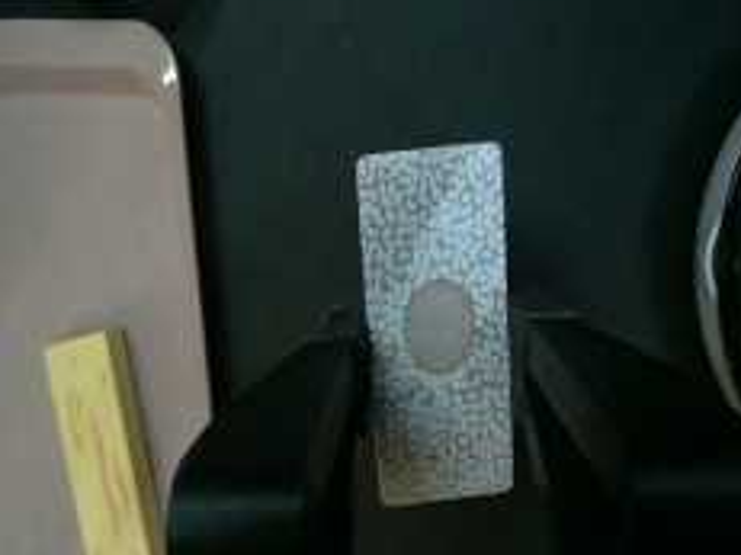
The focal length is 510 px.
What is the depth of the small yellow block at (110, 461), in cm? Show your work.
Real size ≈ 2.9 cm
Edge pixels: (67, 470), (146, 454)
Apparent size = sqrt((146 - 67)^2 + (470 - 454)^2) = 81 px
Distance from the camera = focal length * real size / apparent size = 510 * 2.9 / 81 = 18.3 cm
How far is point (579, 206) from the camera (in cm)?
18.1
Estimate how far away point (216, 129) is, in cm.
19.1
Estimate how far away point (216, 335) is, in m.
0.194
